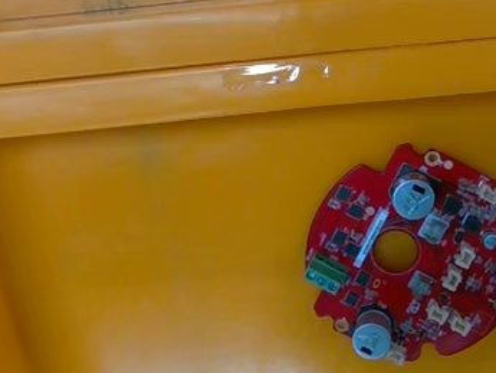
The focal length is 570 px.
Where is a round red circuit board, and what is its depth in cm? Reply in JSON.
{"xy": [465, 272], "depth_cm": 23.6}
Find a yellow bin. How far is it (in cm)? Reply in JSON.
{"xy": [160, 84], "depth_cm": 16.4}
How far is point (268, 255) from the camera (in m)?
0.250
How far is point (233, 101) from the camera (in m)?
0.165
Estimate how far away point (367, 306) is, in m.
0.247
